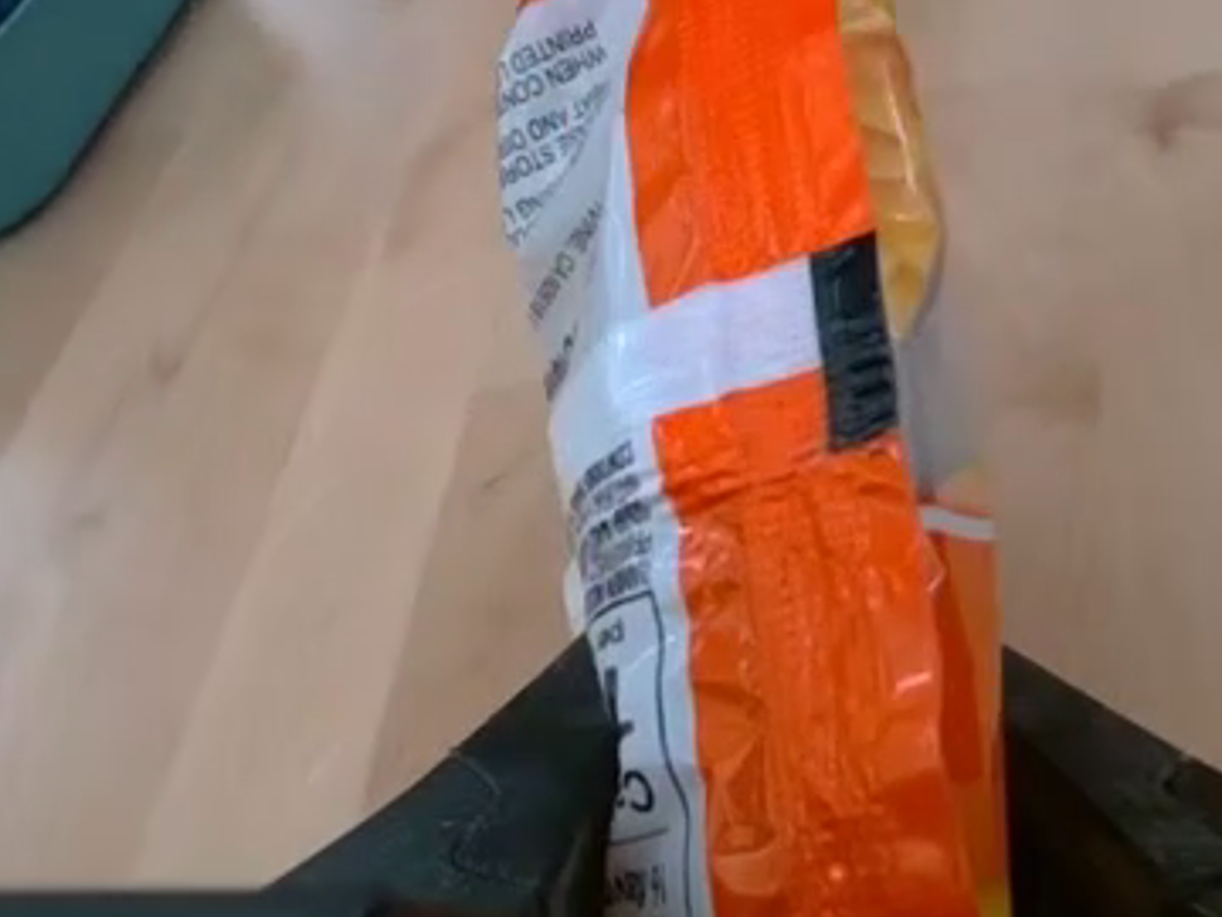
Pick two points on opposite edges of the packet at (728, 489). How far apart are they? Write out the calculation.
Real size: about 3.1 cm
Edge pixels: (568, 512), (974, 455)
Size in pixels = sqrt((974 - 568)^2 + (512 - 455)^2) = 410 px
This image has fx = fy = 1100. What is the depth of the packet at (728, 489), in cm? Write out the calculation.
Depth = focal length * real size / size in pixels = 1100 * 3.1 / 410 = 8.3 cm
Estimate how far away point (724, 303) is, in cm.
7.7
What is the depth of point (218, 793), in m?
0.217
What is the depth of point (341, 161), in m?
0.339
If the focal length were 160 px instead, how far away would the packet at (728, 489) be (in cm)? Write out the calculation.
Depth = focal length * real size / size in pixels = 160 * 3.1 / 410 = 1.2 cm
